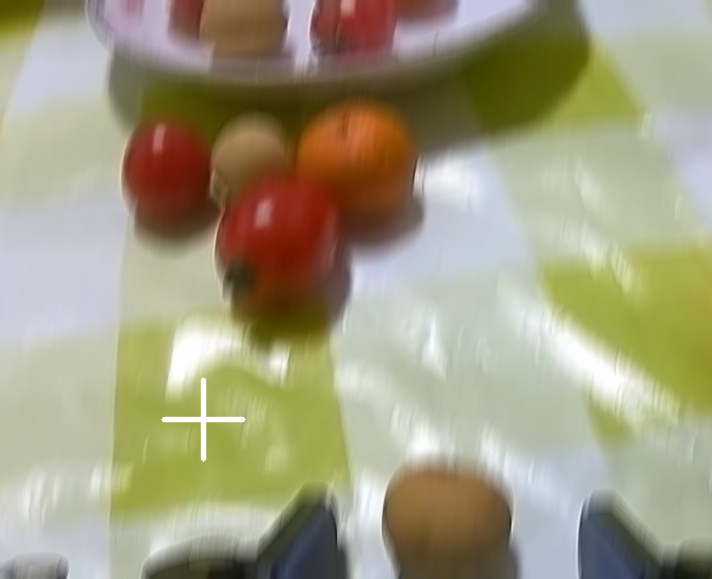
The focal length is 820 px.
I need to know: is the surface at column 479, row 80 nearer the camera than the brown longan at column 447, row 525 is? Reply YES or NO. NO
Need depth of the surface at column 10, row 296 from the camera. roughly 8.7 inches
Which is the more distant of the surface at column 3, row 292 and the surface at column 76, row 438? the surface at column 3, row 292
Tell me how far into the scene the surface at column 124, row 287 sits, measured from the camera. roughly 8.7 inches
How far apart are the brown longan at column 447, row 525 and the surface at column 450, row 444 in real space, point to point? roughly 1.5 inches
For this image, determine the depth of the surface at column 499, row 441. roughly 7.1 inches
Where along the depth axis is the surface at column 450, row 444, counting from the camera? roughly 7.1 inches
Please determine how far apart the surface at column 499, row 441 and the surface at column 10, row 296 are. roughly 5.6 inches
